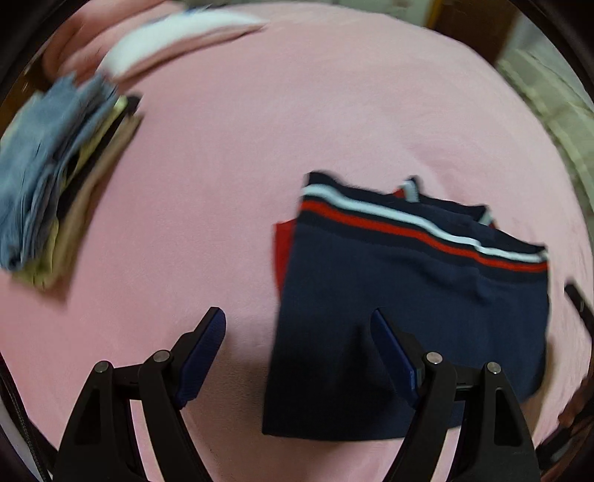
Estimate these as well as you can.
Query: How far away does the folded navy garment at <408, 315> sit from the point where this was shot (cm)? Answer in JSON.
Result: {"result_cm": 14.0}
Query: Between the spot at <368, 87> and the pink bed at <241, 167>, what's closest to the camera? Answer in JSON.
Result: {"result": "pink bed at <241, 167>"}
Query: For this image, is the camera closer to the spot at <129, 353> or not, when compared with the spot at <296, 75>? Answer in JSON.
Result: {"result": true}
Query: Which of the spot at <276, 163> and the spot at <305, 444> is at the greater distance from the camera? Answer in JSON.
Result: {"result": "spot at <276, 163>"}
Query: The spot at <355, 162> closer than 10 centimetres to the lens? Answer in JSON.
Result: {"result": false}
Query: Compute the depth of the spot at <138, 232> in camera coordinates. Answer in cm. Answer in JSON.
Result: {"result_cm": 18.7}
